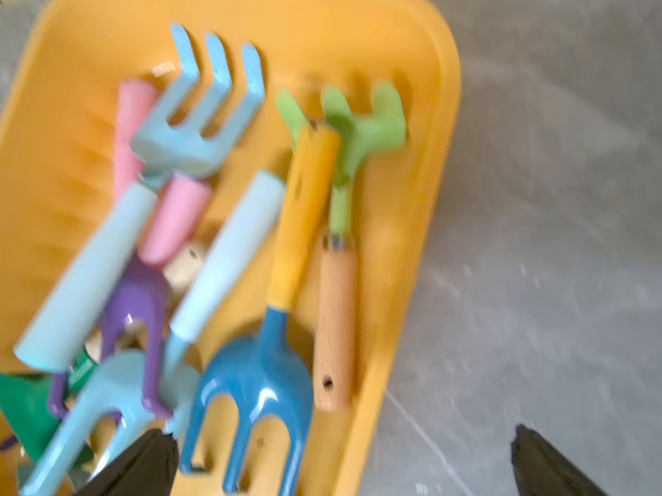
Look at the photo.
### Which edge should a side-to-side scan start from, left or right, if the pink handle at <186, 195> is meant to come ahead of the smooth cylindrical handle at <48, 347>?
Right

### Viewed from the camera, which direction does the pink handle at <186, 195> move if it trades places with the smooth cylindrical handle at <48, 347>: left or right?
Left

